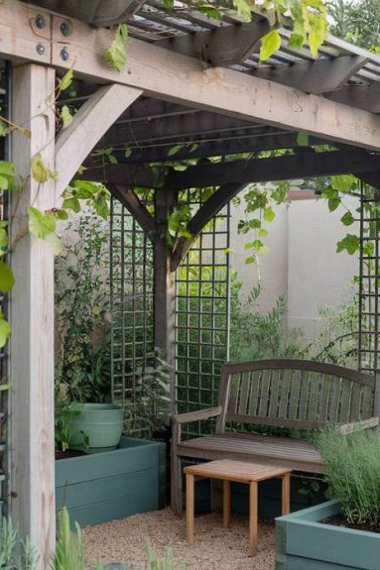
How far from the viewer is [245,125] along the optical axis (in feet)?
16.8

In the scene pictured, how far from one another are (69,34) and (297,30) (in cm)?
86

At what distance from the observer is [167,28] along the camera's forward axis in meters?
3.53

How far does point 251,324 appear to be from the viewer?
8947mm

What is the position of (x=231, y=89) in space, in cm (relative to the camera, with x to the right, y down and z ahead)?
(17, -80, 385)

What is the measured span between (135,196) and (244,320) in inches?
106

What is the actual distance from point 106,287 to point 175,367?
1230 mm

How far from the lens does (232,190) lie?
21.1ft

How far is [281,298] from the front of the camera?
10421 mm

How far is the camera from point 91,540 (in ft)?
17.8

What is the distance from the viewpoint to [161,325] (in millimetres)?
6765

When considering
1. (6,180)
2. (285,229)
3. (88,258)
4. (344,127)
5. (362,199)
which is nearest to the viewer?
(6,180)

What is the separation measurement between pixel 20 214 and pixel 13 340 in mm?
404

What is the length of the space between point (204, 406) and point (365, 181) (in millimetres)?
2094

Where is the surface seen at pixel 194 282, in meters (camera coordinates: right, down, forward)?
(0.04, -0.02, 6.91)

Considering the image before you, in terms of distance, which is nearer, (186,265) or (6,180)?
(6,180)

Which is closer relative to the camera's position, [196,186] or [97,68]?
[97,68]

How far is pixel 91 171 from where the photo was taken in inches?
245

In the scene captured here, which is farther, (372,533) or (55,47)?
(372,533)

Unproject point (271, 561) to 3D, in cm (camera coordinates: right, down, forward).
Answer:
(45, 151, 501)

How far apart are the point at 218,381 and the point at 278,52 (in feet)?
11.2

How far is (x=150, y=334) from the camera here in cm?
703

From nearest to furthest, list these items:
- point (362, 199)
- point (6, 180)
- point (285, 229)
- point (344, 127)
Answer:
point (6, 180)
point (344, 127)
point (362, 199)
point (285, 229)
